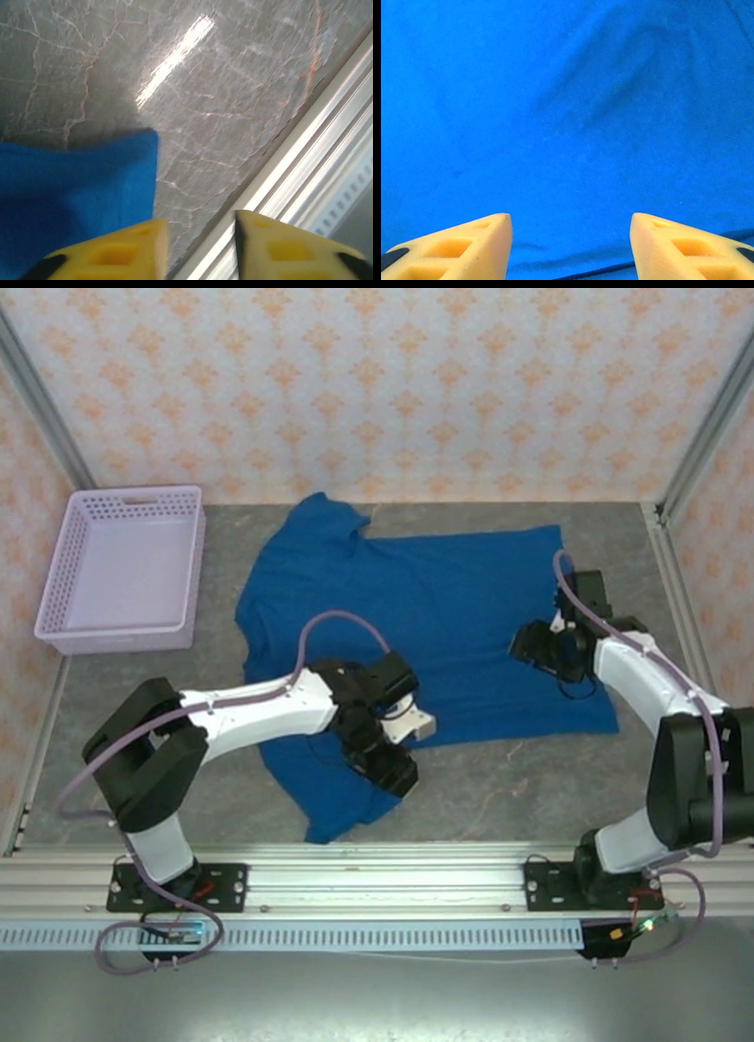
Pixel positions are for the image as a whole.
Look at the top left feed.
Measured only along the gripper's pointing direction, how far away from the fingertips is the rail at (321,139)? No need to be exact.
11 cm

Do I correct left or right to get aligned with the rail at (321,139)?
right

